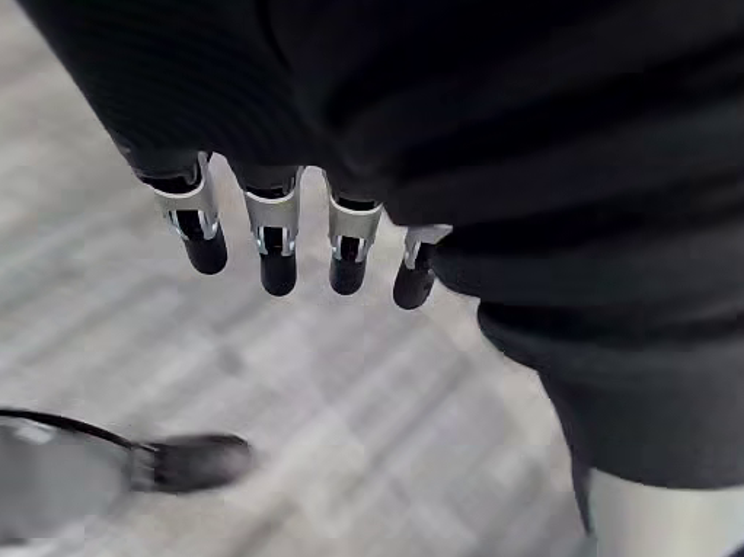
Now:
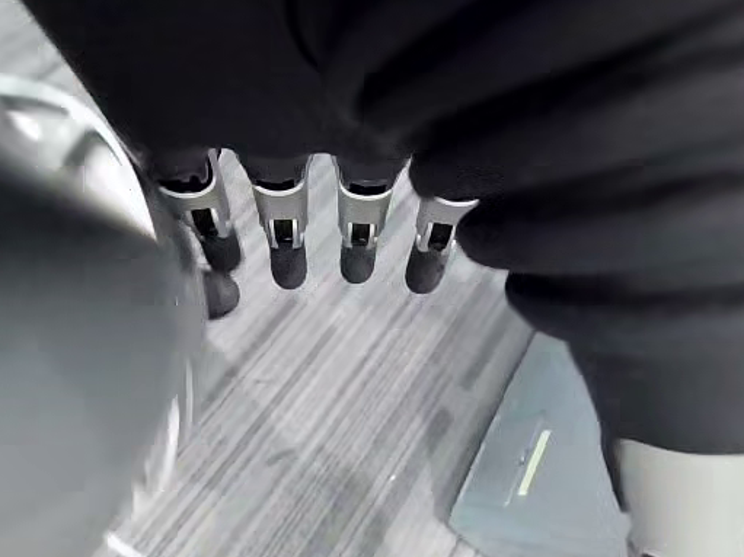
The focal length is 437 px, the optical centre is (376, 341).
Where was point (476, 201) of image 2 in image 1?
on the gripper
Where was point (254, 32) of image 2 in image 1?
on the gripper
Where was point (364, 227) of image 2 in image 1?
moved
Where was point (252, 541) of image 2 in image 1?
out of view
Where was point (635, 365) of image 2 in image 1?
on the gripper
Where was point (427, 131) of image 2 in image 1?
on the gripper
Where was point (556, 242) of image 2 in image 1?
on the gripper
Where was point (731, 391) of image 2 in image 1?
on the gripper
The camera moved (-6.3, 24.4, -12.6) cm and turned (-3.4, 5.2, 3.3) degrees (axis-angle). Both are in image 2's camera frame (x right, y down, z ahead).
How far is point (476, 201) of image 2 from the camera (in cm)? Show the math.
In image 1: it moves with the camera, so can't triangulate
Depth ≈ 7.1 cm
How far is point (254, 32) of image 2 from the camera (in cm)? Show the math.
In image 1: it moves with the camera, so can't triangulate
Depth ≈ 6.0 cm
